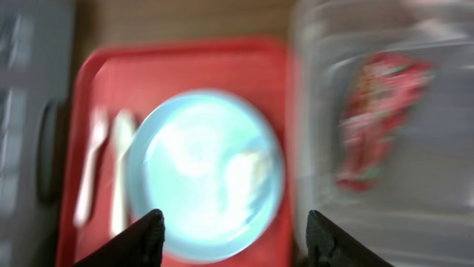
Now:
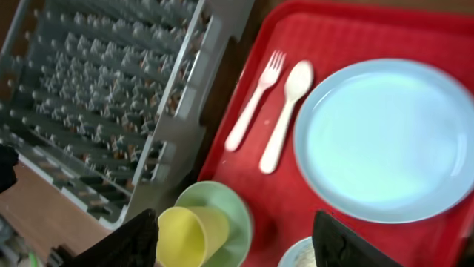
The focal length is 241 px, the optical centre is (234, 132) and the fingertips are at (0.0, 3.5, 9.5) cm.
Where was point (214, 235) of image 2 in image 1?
out of view
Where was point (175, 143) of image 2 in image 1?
[9, 240]
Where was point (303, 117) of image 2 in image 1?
[133, 170]
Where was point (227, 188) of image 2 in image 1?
out of view
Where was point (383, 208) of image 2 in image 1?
[227, 240]
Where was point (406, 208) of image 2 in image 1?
[242, 234]
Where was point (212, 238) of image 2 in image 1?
out of view
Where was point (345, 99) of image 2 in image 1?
[167, 139]
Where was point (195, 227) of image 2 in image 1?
out of view
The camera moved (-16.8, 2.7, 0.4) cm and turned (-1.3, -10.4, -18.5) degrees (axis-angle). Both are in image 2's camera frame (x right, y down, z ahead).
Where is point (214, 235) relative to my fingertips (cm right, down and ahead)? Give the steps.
Same point in image 1: out of view, so can't triangulate
Estimated depth ≈ 27.8 cm
Right of the camera = (x - centre x) * depth / focal length = (214 - 234) * 27.8 / 241 = -2.3 cm
Down from the camera = (y - centre y) * depth / focal length = (235 - 132) * 27.8 / 241 = 11.9 cm
Offset = (right, down, depth) - fingertips = (-2.3, 11.9, 27.8) - (0.0, 3.5, 9.5) = (-2.3, 8.4, 18.3) cm
Between the fingers? no
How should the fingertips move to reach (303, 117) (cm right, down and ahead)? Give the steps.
Same point in image 1: (133, 170)
Lens distortion: small
With the camera's turn undone = (133, 170) rotated by (1.3, 10.4, 18.5) degrees = (175, 137)
Parallax in x = 175 - 303 = -128 px
Pixels from centre = 175 - 234 = -59 px
Depth = (focal length * move right - pixels from centre * move ahead) / parallax = (241 * (-16.8) - (-59) * 0.4) / (-128) = (-4048.8 - (-23.6)) / (-128) = -4025.2 / (-128) = 31.4 cm
Right of the camera = (x - centre x) * depth / focal length = (303 - 234) * 31.4 / 241 = 9.0 cm
Down from the camera = (y - centre y) * depth / focal length = (117 - 132) * 31.4 / 241 = -2.0 cm
Offset = (right, down, depth) - fingertips = (9.0, -2.0, 31.4) - (0.0, 3.5, 9.5) = (9.0, -5.5, 21.9) cm
Between the fingers? no
